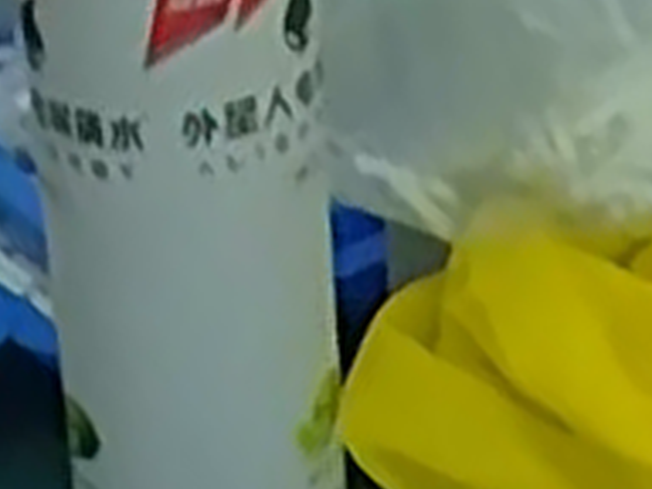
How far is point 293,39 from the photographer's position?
1.518ft

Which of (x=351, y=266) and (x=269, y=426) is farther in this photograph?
(x=351, y=266)

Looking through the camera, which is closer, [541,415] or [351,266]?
[541,415]

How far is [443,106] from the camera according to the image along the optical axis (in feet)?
1.752

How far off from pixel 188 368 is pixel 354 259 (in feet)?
0.406

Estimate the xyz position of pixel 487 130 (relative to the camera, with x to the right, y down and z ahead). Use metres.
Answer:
(0.041, -0.029, 0.539)

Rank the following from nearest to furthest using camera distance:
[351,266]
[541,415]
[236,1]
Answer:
[236,1], [541,415], [351,266]

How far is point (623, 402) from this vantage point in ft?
1.518

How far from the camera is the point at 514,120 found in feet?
1.783

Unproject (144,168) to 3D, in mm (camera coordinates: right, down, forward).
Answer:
(-40, -17, 464)

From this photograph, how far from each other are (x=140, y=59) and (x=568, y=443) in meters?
0.134

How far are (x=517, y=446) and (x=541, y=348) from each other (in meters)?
0.030

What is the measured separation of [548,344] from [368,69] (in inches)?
3.59

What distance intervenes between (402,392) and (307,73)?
0.110 meters

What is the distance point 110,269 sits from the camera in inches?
18.79

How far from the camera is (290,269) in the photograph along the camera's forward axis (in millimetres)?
489

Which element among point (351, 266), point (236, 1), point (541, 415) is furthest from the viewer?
point (351, 266)

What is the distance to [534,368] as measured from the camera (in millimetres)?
491

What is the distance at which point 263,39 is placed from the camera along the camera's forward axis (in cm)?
45.6

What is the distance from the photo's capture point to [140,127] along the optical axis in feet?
1.498

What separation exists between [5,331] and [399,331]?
11.7 cm

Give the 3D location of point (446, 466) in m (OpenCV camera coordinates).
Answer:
(0.030, 0.055, 0.527)

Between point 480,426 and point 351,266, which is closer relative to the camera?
point 480,426
